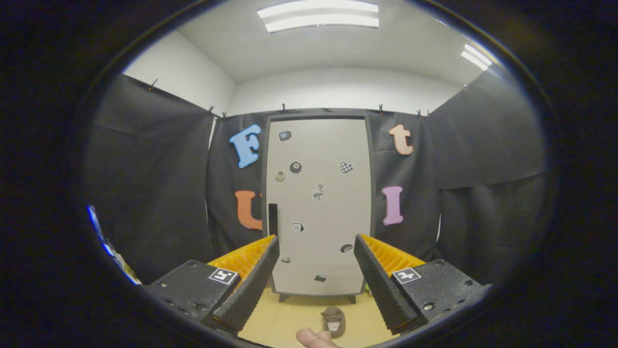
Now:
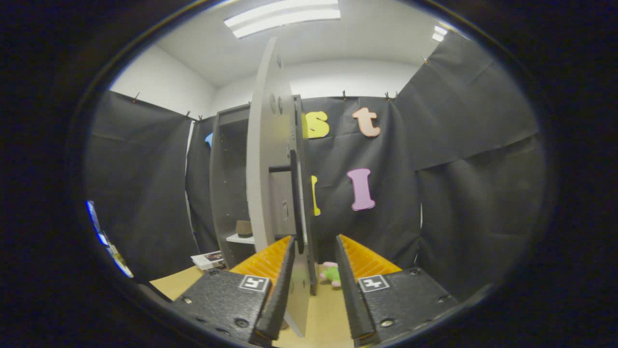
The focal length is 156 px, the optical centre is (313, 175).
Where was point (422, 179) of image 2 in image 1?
[445, 198]
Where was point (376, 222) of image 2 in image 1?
[401, 235]
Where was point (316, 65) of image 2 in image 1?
[349, 74]
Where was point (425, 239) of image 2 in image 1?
[439, 250]
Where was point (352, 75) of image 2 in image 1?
[385, 88]
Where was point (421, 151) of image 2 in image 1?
[445, 172]
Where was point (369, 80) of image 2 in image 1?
[401, 95]
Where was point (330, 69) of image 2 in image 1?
[363, 79]
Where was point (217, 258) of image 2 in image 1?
hidden
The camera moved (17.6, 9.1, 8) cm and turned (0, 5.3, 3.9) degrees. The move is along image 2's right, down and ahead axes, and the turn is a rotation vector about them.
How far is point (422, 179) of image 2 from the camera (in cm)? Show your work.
In image 1: (445, 198)
Lens distortion: too large to triangulate
Estimated depth: about 83.8 cm
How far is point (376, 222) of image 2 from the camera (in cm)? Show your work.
In image 1: (401, 235)
Lens distortion: too large to triangulate
Estimated depth: about 95.2 cm
